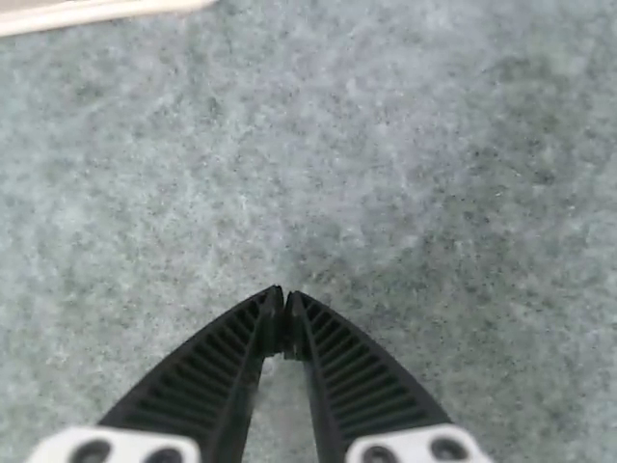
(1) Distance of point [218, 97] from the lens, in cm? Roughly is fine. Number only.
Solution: 15
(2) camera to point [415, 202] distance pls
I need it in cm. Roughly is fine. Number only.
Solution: 14
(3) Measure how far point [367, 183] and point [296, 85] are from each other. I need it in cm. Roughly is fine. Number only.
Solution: 4
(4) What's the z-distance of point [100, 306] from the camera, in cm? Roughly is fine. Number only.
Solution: 14
